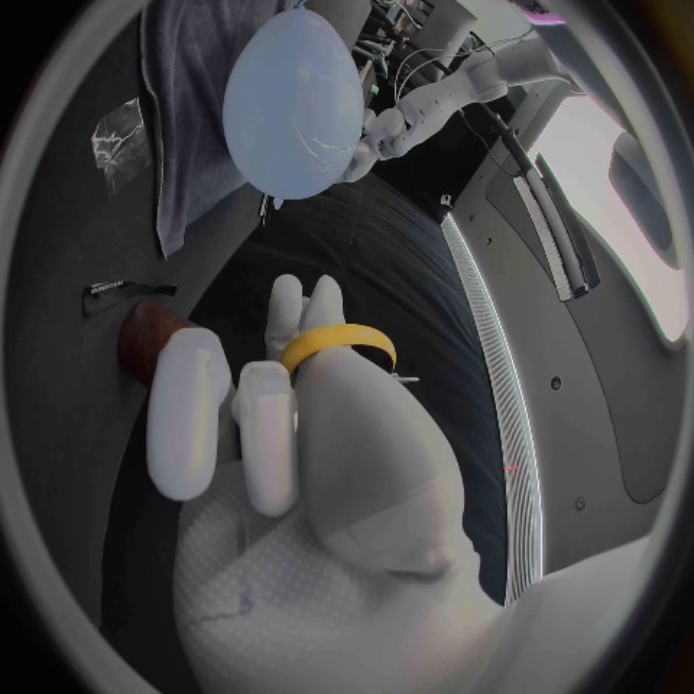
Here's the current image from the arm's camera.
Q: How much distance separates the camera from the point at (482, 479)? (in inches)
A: Seen from the camera, the point at (482, 479) lies at a depth of 34.4 inches.
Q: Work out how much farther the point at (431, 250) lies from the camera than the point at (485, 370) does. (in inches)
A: The depth offset of the point at (431, 250) relative to the point at (485, 370) is 16.6 inches.
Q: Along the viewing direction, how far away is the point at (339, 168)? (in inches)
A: The distance from the camera to the point at (339, 168) is 7.9 inches.
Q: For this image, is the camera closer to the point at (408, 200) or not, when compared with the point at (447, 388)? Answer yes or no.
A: No.
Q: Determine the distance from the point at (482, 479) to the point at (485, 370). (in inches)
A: The vector from the point at (482, 479) to the point at (485, 370) has a length of 30.5 inches.
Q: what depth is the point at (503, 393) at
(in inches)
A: From the viewpoint of this photo, the point at (503, 393) is 45.7 inches away.
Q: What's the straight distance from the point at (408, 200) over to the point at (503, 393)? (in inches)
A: The distance from the point at (408, 200) to the point at (503, 393) is 85.8 inches.
